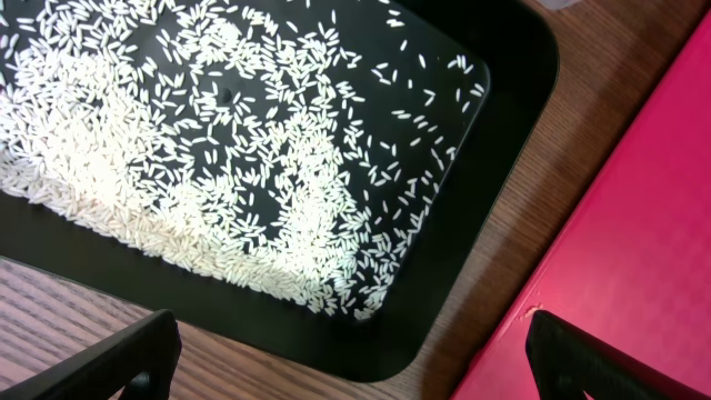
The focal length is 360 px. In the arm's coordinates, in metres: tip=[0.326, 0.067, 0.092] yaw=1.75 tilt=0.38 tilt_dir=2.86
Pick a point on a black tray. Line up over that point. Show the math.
Black tray: at (363, 351)
Spot straight below the gripper: (320, 242)
Offset right in the image ≈ 0.021 m
Offset up in the image ≈ -0.055 m
Image right, in the arm's axes = (cos(yaw), sin(yaw)) = (cos(1.75), sin(1.75)) = (-0.178, 0.984)
Image up, in the arm's axes = (-sin(yaw), cos(yaw)) = (-0.984, -0.178)
Move = offset right * image right + offset up * image up = 0.021 * (-0.178, 0.984) + (-0.055) * (-0.984, -0.178) = (0.050, 0.030) m
Target = tip + move = (0.326, 0.067) + (0.050, 0.030) = (0.376, 0.097) m
Length of the move = sqrt(0.050^2 + 0.030^2) = 0.058 m
Lined up already (within 0.02 m)? 0.058 >= 0.02, so no
